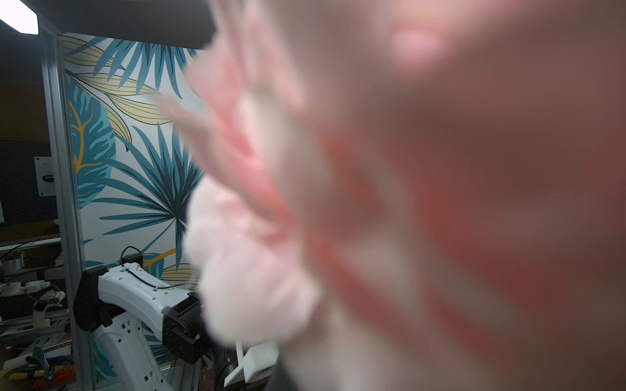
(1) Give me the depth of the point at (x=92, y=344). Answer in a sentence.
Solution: In camera coordinates, the point at (x=92, y=344) has a depth of 0.651 m.
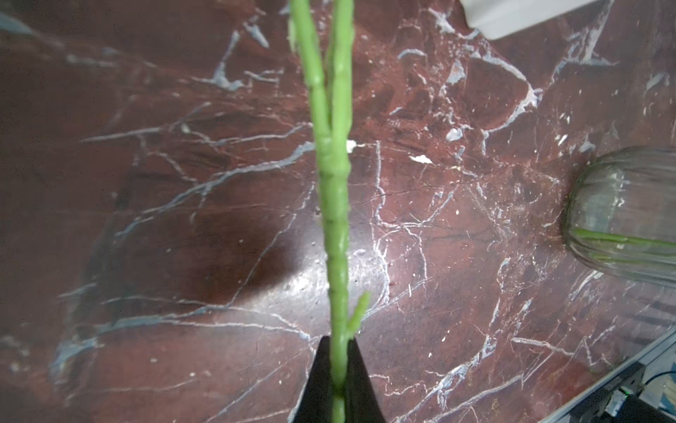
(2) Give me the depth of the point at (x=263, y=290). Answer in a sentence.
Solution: In camera coordinates, the point at (x=263, y=290) has a depth of 0.118 m.
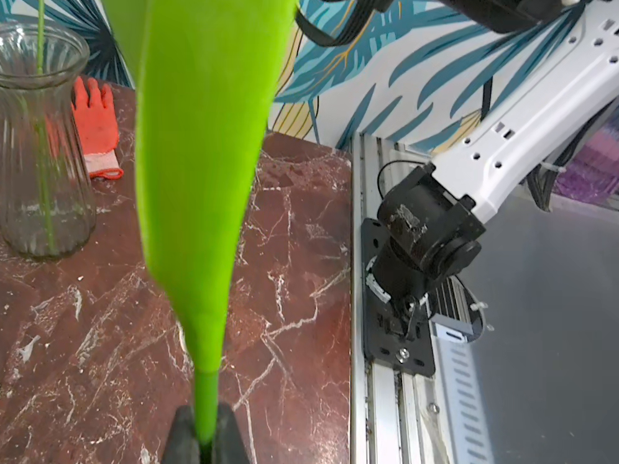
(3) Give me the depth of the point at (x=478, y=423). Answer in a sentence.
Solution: In camera coordinates, the point at (x=478, y=423) has a depth of 0.479 m.
